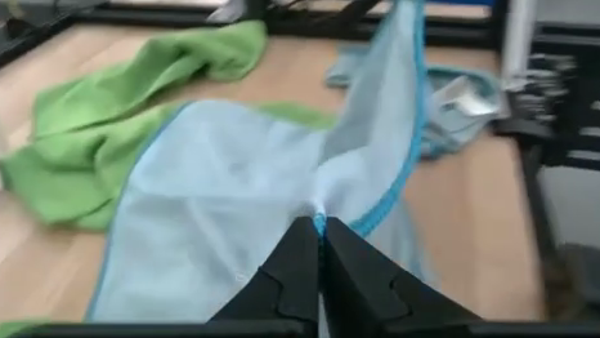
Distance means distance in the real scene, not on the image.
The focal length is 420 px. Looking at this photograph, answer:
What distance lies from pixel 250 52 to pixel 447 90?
0.909 feet

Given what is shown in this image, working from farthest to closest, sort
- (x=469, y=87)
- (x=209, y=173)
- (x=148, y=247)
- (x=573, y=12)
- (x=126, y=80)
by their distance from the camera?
(x=573, y=12) → (x=126, y=80) → (x=469, y=87) → (x=209, y=173) → (x=148, y=247)

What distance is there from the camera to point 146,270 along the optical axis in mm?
318

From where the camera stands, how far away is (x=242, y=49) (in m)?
0.580

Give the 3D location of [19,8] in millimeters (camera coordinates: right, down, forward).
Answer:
(-2145, -1228, 3052)

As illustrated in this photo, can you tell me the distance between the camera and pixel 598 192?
1.399 metres

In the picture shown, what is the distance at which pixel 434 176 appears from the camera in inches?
16.03

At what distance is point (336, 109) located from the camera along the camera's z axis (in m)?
0.500

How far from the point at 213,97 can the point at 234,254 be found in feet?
0.875

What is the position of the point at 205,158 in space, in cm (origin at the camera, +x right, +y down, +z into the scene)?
(-9.4, -1.1, 40.9)

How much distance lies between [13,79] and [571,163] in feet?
2.810

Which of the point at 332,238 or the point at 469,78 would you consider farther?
the point at 469,78

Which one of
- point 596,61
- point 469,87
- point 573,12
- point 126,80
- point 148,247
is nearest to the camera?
point 148,247

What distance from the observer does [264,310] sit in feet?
0.199

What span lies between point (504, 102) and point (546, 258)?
8.71 inches

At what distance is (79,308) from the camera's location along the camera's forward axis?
0.995 feet

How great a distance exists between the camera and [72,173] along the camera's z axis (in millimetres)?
408

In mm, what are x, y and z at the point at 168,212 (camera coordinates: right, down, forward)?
(-116, 38, 361)

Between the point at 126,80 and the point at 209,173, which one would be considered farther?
the point at 126,80

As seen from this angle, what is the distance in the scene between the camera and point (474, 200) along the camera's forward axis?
0.380 metres

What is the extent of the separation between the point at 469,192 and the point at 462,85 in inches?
5.11

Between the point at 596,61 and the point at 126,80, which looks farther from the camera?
the point at 596,61

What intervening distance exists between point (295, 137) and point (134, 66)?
0.234m
